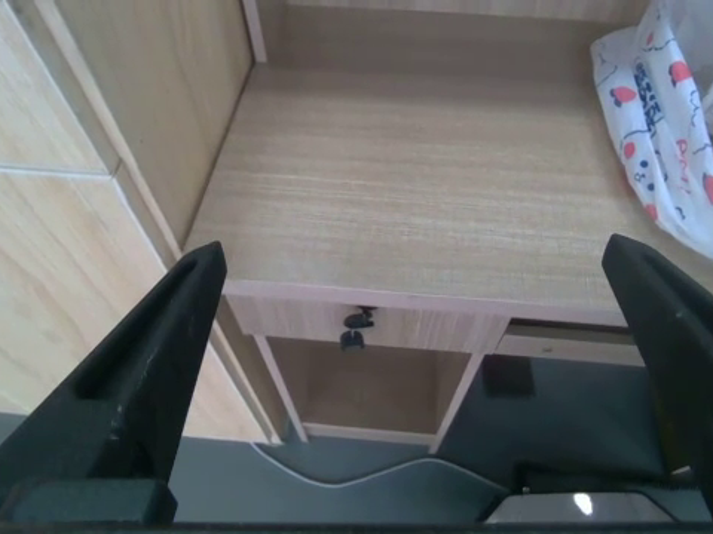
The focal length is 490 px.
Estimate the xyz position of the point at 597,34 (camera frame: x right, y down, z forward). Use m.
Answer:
(0.311, -0.299, 0.630)

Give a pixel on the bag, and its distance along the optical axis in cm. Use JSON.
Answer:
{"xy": [679, 149], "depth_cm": 42.9}

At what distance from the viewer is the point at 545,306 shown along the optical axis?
1.342ft

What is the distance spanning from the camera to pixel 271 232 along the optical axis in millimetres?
449

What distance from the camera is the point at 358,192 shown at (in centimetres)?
47.6

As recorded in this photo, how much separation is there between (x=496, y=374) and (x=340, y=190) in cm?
74.1

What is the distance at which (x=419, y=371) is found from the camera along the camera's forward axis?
953 millimetres

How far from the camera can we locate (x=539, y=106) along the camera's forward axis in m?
0.552

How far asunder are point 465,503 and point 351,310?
2.160 feet

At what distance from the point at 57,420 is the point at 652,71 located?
1.886 ft

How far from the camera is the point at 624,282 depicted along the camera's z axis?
4.79 inches

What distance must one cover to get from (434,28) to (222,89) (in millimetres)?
299

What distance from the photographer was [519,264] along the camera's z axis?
0.430 meters

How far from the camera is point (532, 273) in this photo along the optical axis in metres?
0.425

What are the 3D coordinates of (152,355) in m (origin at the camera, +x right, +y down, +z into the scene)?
(-0.037, 0.016, 0.089)

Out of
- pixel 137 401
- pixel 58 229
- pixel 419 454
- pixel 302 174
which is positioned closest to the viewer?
pixel 137 401

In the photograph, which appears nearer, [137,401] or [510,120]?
[137,401]

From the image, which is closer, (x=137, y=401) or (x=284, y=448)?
(x=137, y=401)
